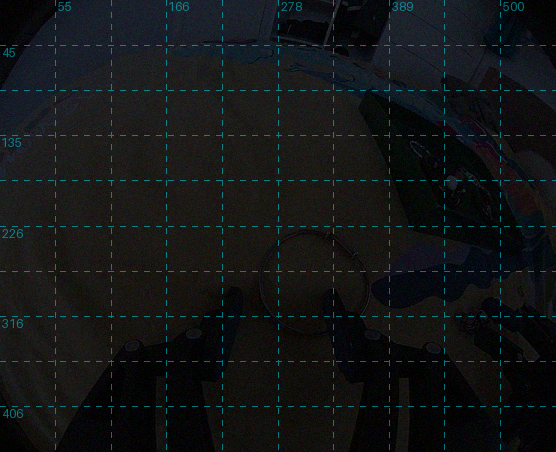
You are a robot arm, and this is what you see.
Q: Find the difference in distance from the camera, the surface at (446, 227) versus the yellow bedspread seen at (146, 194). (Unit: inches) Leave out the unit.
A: 1.1
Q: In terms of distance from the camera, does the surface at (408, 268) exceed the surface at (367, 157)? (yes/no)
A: no
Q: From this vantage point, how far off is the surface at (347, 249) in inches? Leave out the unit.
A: 5.4
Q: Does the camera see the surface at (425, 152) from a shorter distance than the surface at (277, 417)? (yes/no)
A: no
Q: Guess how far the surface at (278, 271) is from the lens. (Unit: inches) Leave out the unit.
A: 4.8
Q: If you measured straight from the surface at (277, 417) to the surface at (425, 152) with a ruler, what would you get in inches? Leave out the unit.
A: 13.4
